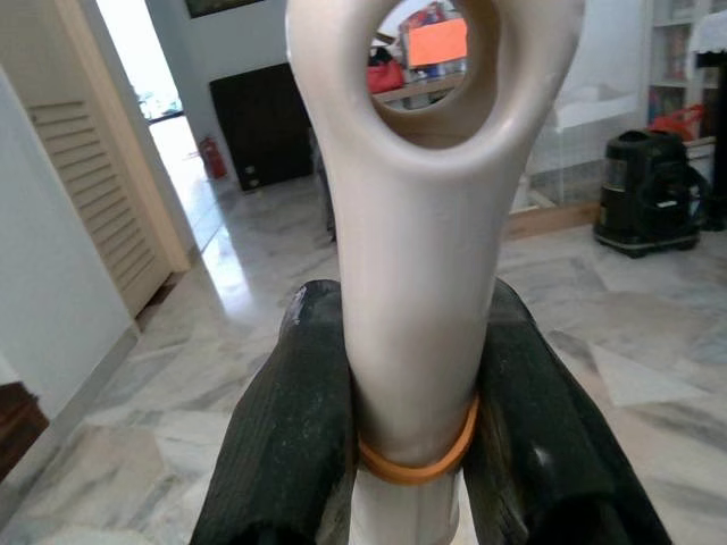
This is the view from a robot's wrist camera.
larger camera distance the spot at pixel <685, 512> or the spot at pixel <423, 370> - The spot at pixel <685, 512>
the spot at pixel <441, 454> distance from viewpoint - 2.8 inches
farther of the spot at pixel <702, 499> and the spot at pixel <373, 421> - The spot at pixel <702, 499>
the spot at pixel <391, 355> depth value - 2.4 inches
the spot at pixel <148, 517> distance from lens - 42.4 inches
